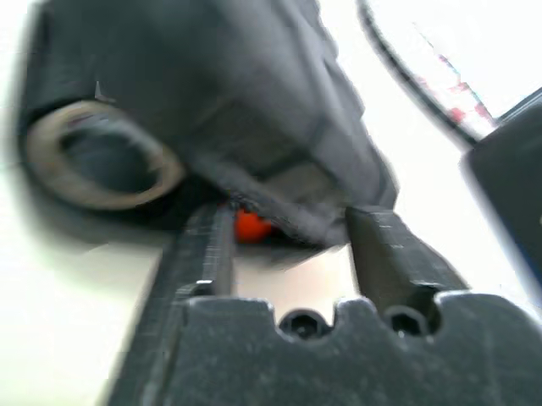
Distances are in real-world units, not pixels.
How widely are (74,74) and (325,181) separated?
0.10m

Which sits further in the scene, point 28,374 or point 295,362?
point 28,374

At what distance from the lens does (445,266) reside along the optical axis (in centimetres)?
6.7

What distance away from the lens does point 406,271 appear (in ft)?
0.21

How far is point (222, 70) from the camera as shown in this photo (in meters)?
0.09

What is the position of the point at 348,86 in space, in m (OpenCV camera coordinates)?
(0.036, -0.049, 0.147)

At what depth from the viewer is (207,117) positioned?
9.9 cm

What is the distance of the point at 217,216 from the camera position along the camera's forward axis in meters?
0.10

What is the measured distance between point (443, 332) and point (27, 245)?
0.425ft

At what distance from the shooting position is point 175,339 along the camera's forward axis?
5.2 cm

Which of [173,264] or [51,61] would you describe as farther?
[51,61]

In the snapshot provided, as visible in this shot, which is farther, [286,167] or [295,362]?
[286,167]

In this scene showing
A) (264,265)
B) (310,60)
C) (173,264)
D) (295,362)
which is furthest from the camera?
(264,265)

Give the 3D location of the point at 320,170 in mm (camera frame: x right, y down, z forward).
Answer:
(19, -10, 119)

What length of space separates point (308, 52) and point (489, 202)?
31.6 cm

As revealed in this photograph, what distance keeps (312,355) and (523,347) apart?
3.1 centimetres

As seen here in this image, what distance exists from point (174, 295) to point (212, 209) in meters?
0.04

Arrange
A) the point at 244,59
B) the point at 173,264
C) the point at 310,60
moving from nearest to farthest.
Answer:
the point at 173,264 < the point at 244,59 < the point at 310,60

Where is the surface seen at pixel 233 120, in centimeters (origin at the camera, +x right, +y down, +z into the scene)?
(-1.0, -2.4, 10.1)

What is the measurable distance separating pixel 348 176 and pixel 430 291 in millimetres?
70

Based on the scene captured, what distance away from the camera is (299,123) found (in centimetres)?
10.9

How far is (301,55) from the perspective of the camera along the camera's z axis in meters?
0.12

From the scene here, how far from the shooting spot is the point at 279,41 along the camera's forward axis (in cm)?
10.8
